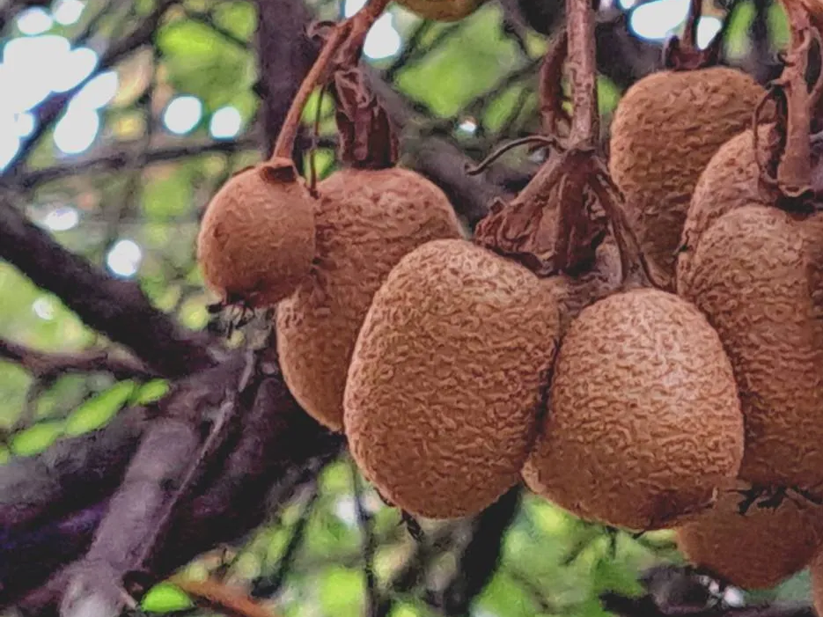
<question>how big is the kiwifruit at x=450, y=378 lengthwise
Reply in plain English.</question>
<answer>Estimated 5.7 centimeters.</answer>
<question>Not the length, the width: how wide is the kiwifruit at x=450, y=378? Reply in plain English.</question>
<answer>Looks like 4.0 centimeters.</answer>
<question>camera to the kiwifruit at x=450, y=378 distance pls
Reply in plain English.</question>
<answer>54.0 centimeters, roughly.</answer>
